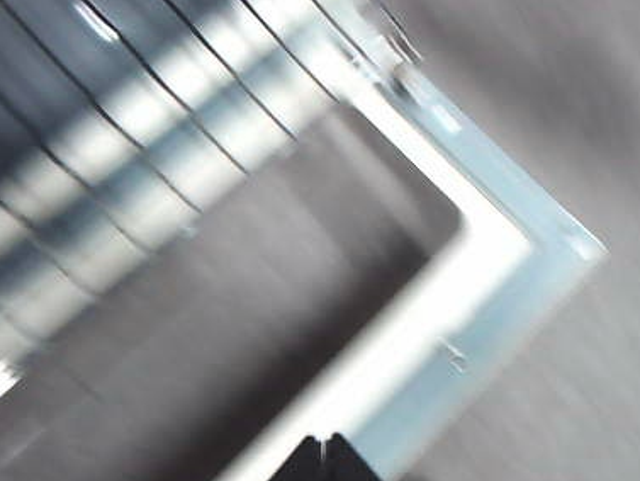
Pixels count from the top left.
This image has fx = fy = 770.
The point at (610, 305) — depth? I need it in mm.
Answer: 380
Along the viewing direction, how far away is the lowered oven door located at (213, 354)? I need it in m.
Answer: 0.34
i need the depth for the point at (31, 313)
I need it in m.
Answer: 0.33
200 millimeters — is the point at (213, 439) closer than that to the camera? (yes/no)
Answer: No
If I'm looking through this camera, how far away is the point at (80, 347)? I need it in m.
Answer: 0.33
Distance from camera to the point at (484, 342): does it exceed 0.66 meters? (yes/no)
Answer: No
